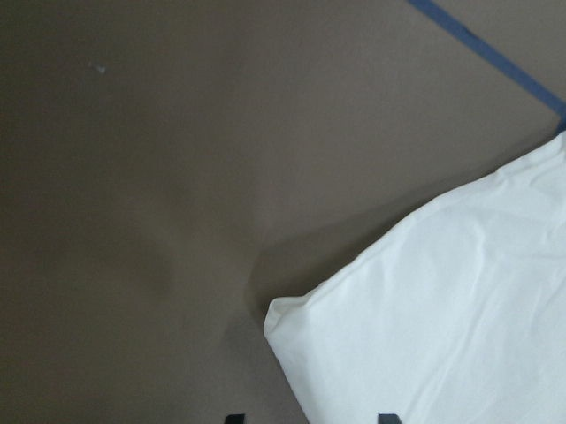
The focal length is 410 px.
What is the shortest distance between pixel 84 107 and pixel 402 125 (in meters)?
0.169

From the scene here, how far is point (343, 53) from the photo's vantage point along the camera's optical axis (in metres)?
0.224

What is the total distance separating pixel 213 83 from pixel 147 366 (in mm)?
146

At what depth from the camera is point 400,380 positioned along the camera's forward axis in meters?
0.254

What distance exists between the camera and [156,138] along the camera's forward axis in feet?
0.656

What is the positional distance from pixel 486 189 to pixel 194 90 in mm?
187

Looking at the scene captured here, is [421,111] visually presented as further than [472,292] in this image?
No

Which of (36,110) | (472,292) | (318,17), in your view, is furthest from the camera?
(472,292)

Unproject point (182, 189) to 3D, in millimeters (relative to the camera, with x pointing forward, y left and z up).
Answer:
(206, 50, 12)

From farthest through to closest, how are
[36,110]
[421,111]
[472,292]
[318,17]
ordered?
[472,292] → [421,111] → [318,17] → [36,110]

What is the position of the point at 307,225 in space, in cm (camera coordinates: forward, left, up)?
(22.8, -1.3, -0.6)

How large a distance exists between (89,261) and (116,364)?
0.053 meters

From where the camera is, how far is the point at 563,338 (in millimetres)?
293

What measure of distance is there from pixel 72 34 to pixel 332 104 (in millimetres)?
131

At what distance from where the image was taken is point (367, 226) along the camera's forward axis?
239 mm

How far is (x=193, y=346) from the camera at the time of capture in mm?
214

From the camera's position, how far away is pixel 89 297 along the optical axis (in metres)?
0.197

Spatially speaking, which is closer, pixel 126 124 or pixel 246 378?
pixel 126 124

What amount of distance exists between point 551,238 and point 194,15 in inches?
10.43

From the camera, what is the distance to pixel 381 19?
22.9cm

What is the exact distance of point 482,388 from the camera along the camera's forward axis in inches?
10.81

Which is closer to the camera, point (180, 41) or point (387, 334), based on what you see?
point (180, 41)

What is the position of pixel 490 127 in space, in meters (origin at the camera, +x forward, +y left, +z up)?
(0.258, -0.130, 0.054)
